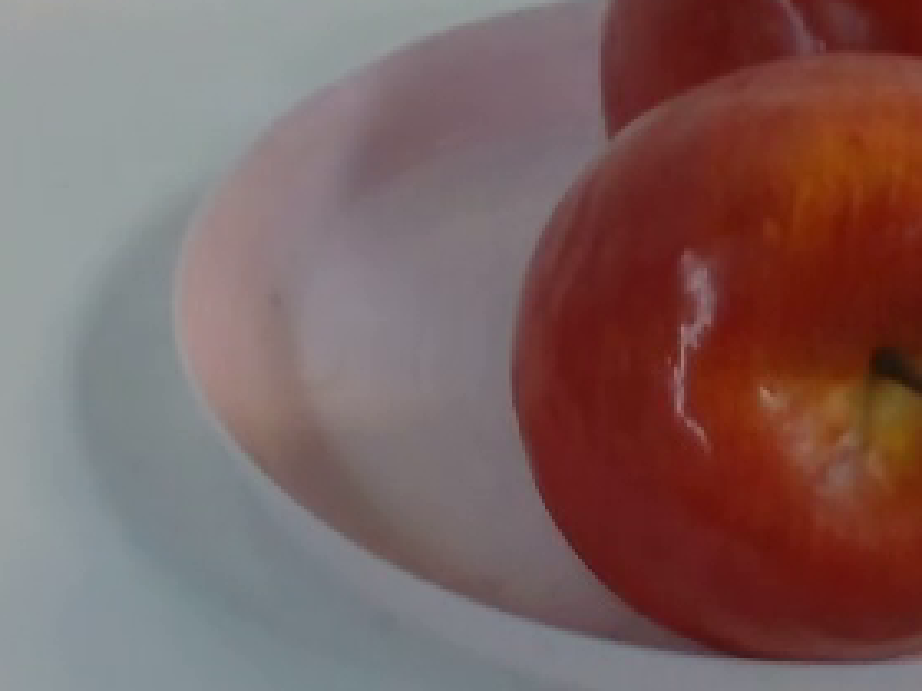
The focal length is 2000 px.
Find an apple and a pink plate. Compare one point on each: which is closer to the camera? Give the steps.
Apple: at (841, 322), depth ≈ 24.4 cm
Pink plate: at (355, 256), depth ≈ 36.8 cm
Depths: 24.4 < 36.8
Closer to the camera: apple
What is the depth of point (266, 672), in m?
0.29
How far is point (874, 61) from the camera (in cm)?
26.0
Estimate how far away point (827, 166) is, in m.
0.24
